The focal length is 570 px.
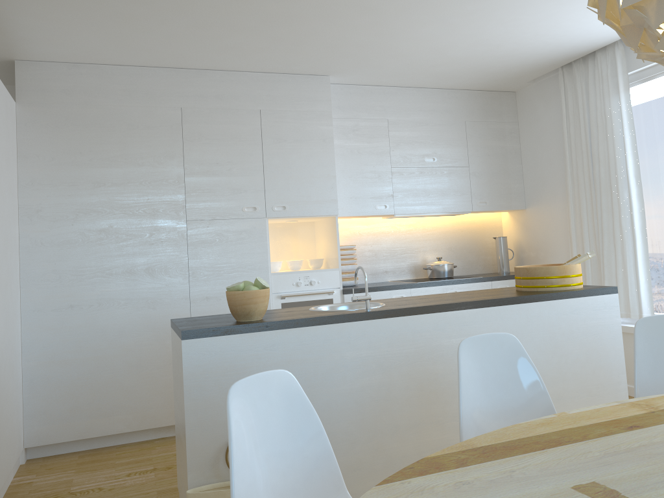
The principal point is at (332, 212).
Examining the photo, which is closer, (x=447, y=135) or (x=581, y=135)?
(x=581, y=135)

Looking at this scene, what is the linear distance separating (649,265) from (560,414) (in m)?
3.04

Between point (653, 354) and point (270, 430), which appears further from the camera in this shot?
point (653, 354)

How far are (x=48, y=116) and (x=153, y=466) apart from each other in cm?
243

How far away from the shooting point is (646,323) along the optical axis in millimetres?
2331

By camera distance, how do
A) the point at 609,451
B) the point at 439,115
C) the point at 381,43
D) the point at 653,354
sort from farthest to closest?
the point at 439,115 → the point at 381,43 → the point at 653,354 → the point at 609,451

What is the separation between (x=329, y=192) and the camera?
4634 mm

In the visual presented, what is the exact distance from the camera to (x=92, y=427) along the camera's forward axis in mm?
3898

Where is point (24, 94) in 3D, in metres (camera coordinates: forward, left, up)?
(3.94, 2.11, 0.81)

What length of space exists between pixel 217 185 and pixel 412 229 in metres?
2.06

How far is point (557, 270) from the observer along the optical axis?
3.24 metres

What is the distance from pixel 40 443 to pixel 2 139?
1992 millimetres

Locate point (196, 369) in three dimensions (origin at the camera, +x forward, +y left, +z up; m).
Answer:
(2.43, 0.58, -0.67)

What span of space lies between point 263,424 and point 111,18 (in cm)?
272

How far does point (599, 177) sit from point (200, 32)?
10.5ft

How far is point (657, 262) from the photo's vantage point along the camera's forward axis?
4.28 meters

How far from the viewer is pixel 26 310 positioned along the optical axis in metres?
3.82

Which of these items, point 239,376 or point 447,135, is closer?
point 239,376

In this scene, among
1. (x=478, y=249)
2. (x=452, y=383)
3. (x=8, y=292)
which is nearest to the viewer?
(x=452, y=383)

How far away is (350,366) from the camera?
8.75 ft

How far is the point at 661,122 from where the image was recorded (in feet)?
13.8

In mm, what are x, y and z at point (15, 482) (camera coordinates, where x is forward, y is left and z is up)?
(3414, 1880, -1606)

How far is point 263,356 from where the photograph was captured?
8.31 ft
